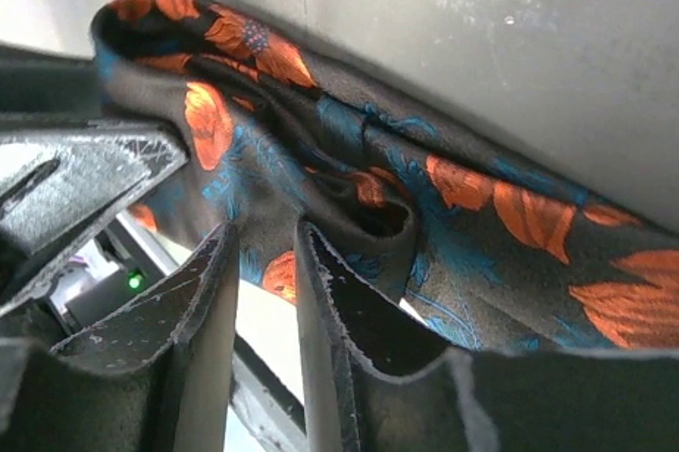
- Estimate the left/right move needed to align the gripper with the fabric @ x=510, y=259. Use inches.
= 1.9 to the right
